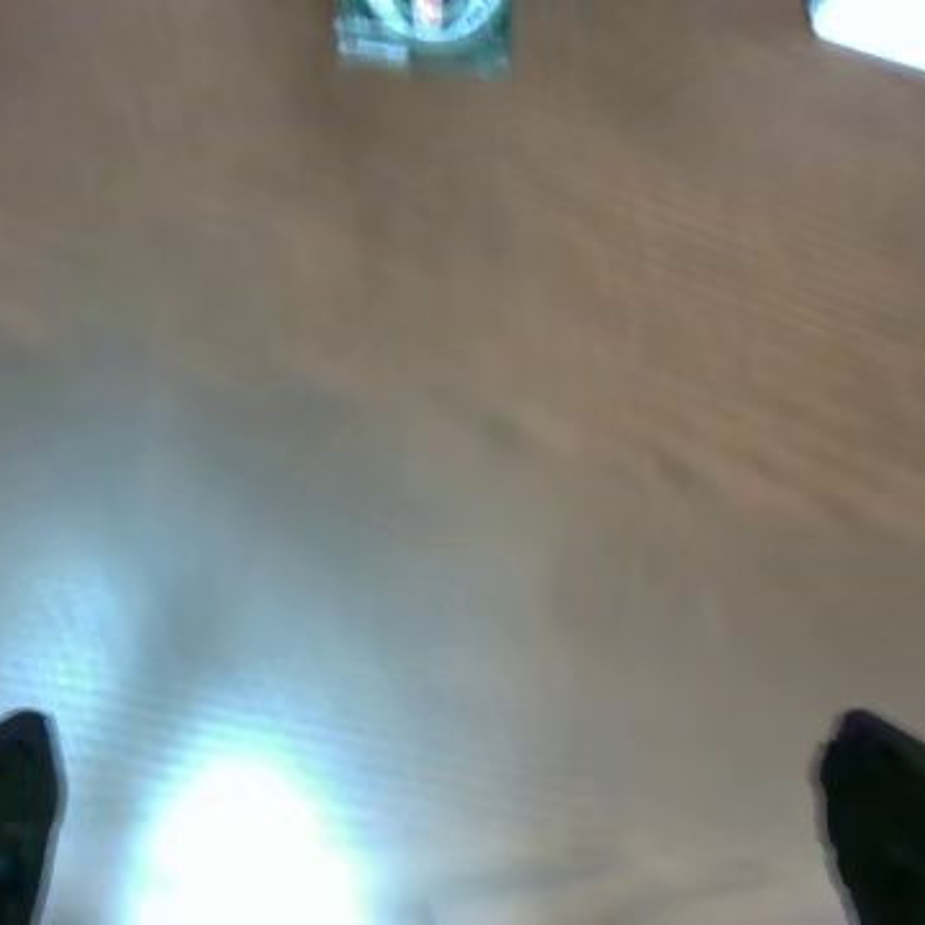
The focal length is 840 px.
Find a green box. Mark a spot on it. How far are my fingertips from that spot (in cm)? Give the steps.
Where the fingertips would meet: pixel (428, 760), depth: about 9.5 cm
Green box: pixel (420, 37), depth: about 30.5 cm
Ahead = object depth - fingertip depth = 30.5 - 9.5 = 21.0 cm
Right of the fingertips: about -0.5 cm
Down from the fingertips: about -19.1 cm
Straight-line distance = sqrt(ahead^2 + right^2 + down^2) = sqrt(21.0^2 + (-0.5)^2 + (-19.1)^2) = 28.4 cm
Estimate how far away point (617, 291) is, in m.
0.353
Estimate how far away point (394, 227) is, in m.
0.330
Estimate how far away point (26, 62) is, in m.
0.293
